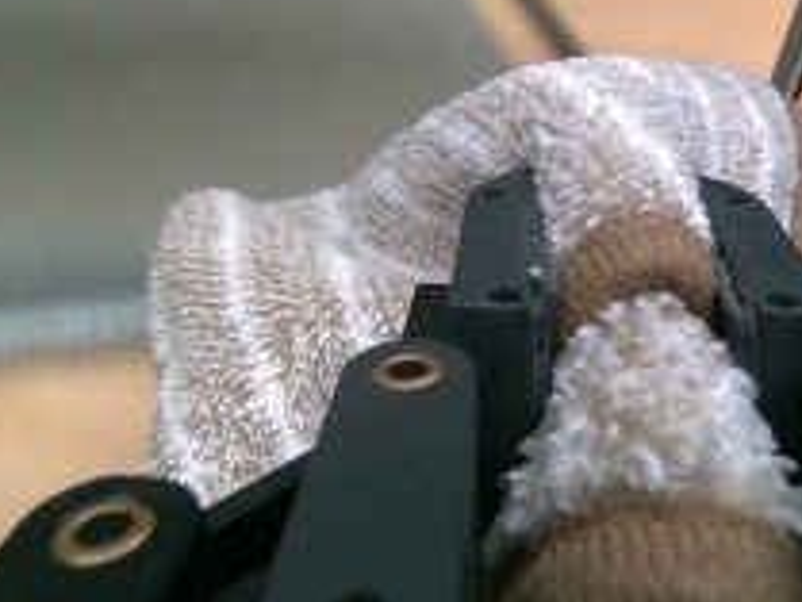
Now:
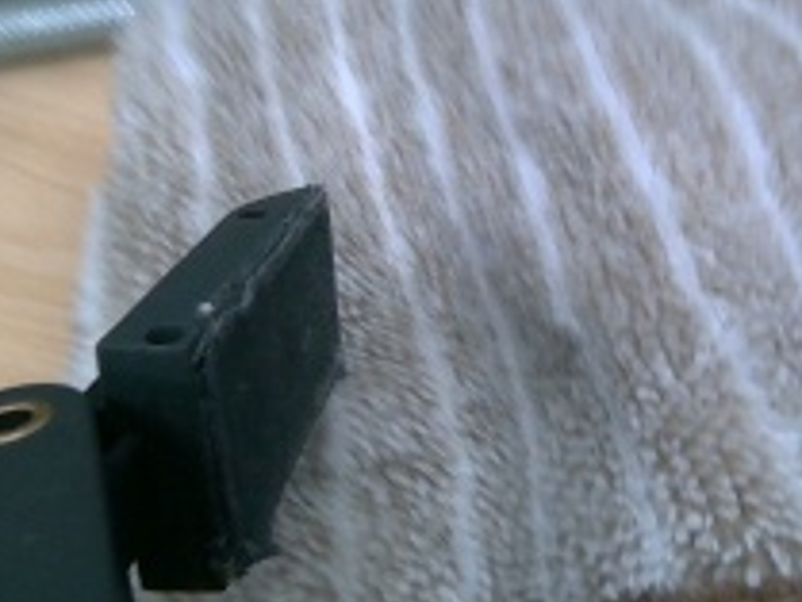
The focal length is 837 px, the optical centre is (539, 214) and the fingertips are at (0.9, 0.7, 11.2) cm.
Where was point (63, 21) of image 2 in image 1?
[89, 320]
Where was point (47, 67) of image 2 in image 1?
[71, 369]
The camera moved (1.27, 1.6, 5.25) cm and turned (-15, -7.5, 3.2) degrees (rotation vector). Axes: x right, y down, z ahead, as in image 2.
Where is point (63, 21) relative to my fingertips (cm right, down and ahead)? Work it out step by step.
Match in image 1: (89, 320)
Lens distortion: small
Without the rotation = (89, 320) rotated by (15, 7.5, -3.2) degrees = (223, 120)
Disparity in x = 223 - 63 = 160 px
Pixels from centre = 223 - 539 = -316 px
Depth = (focal length × move right - pixels from centre × move ahead) / disparity = (837 × 1.27 - (-316) × 5.25) / 160 = (1062.99 - (-1659)) / 160 = 2721.99 / 160 = 17.0 cm
Right of the camera ≈ -9.8 cm
Down from the camera ≈ -4.0 cm
Offset = (right, down, depth) - fingertips = (-9.8, -4.0, 17.0) - (0.9, 0.7, 11.2) = (-10.7, -4.7, 5.8) cm
If I closed now, would that point be between the fingertips? no
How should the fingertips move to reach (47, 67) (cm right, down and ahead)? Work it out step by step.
Match in image 1: (71, 369)
Lens distortion: small
Without the rotation = (71, 369) rotated by (15, 7.5, -3.2) degrees = (215, 166)
Disparity in x = 215 - 47 = 168 px
Pixels from centre = 215 - 539 = -324 px
Depth = (focal length × move right - pixels from centre × move ahead) / disparity = (837 × 1.27 - (-324) × 5.25) / 168 = (1062.99 - (-1701)) / 168 = 2763.99 / 168 = 16.5 cm
Right of the camera = (x - centre x) × depth / focal length = (47 - 539) × 16.5 / 837 = -9.7 cm
Down from the camera = (y - centre y) × depth / focal length = (67 - 214) × 16.5 / 837 = -2.9 cm
Offset = (right, down, depth) - fingertips = (-9.7, -2.9, 16.5) - (0.9, 0.7, 11.2) = (-10.6, -3.6, 5.3) cm
If I closed now, would that point be between the fingertips? no
